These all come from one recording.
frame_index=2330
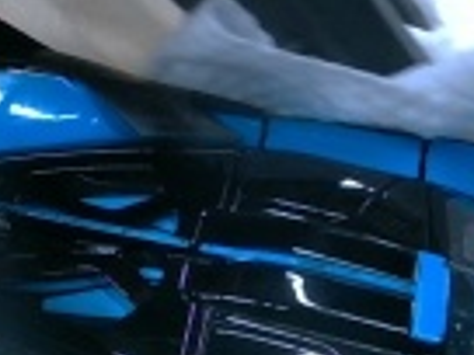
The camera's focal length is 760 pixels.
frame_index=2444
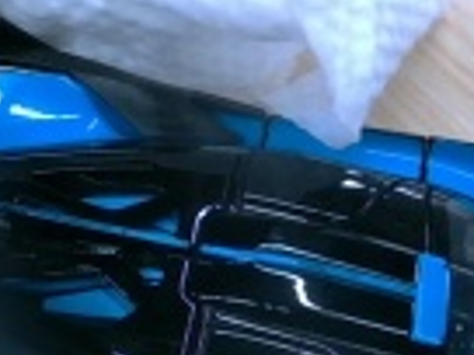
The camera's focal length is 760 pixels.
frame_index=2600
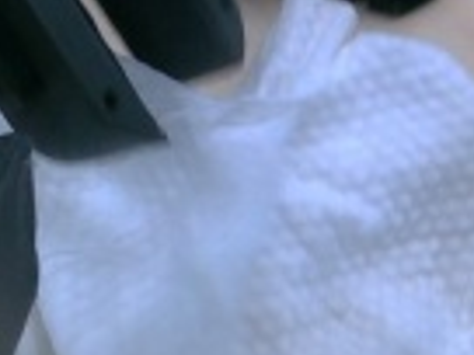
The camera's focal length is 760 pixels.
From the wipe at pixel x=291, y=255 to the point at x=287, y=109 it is 1 inch.
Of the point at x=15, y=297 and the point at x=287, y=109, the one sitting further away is the point at x=287, y=109.
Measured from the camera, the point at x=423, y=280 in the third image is 5 inches away.
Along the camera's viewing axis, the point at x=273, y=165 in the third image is 5 inches out.
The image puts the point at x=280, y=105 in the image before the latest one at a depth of 5 inches.
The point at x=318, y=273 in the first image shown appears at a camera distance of 4 inches.
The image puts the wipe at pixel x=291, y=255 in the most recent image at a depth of 5 inches.
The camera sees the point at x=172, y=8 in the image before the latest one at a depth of 5 inches.
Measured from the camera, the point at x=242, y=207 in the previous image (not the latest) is 4 inches away.
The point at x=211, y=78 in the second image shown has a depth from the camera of 5 inches.
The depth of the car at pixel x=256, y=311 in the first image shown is 4 inches.
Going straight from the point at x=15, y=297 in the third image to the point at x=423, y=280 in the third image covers 3 inches.
